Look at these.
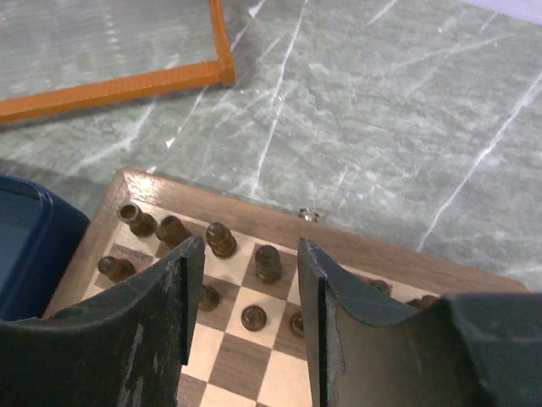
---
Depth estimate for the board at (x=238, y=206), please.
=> The camera is 255 millimetres from the board at (x=238, y=206).
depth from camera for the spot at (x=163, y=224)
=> The camera is 211 millimetres from the spot at (x=163, y=224).
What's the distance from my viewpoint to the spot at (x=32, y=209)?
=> It's roughly 280 millimetres from the lens.
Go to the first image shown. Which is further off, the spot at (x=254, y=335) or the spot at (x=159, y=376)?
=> The spot at (x=254, y=335) lies farther out.
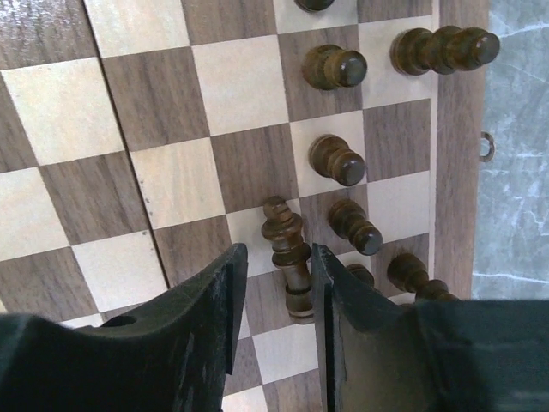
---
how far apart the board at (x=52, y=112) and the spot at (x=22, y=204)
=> I get 35 millimetres.
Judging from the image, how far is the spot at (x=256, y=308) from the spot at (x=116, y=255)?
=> Best guess: 62 millimetres.
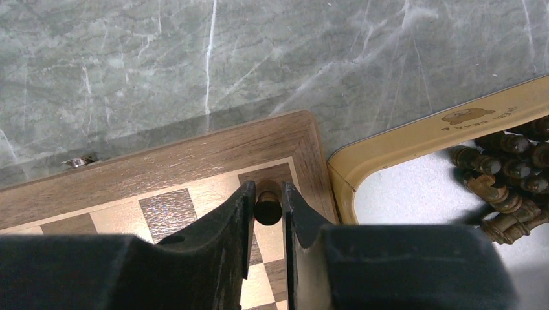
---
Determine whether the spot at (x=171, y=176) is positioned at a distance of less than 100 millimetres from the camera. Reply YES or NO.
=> NO.
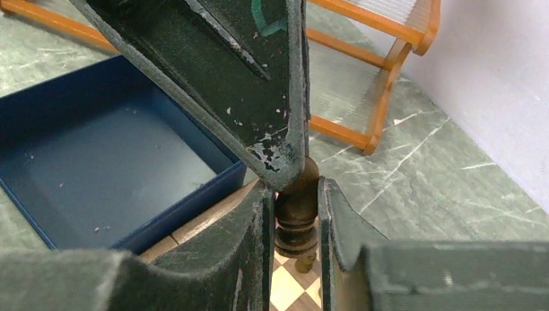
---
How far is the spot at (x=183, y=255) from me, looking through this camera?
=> The camera is 82 millimetres from the spot at (x=183, y=255).
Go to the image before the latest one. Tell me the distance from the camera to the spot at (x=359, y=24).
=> Around 176 millimetres.
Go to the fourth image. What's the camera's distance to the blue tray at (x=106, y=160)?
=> I'd say 415 millimetres.
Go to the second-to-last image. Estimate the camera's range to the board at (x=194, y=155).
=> It's about 163 millimetres away.
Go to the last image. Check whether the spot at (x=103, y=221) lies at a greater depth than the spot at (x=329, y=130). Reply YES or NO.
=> NO.
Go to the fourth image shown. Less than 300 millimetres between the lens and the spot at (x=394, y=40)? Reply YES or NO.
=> NO.
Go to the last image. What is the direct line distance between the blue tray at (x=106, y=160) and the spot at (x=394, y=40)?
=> Best guess: 450 millimetres.
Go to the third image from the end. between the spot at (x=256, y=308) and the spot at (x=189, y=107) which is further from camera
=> The spot at (x=256, y=308) sits farther back.
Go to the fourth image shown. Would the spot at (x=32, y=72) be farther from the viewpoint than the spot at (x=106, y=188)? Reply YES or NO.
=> YES.
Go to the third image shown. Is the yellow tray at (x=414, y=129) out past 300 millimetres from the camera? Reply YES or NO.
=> NO.
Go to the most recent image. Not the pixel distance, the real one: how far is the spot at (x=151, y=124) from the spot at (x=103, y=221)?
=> Somewhere around 123 millimetres.
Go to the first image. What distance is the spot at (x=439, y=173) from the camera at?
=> Depth: 286 millimetres.
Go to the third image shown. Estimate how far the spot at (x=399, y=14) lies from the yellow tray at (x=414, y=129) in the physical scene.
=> Approximately 73 millimetres.
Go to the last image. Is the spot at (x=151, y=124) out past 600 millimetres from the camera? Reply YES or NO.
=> NO.
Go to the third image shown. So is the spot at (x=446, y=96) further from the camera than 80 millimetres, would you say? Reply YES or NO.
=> YES.
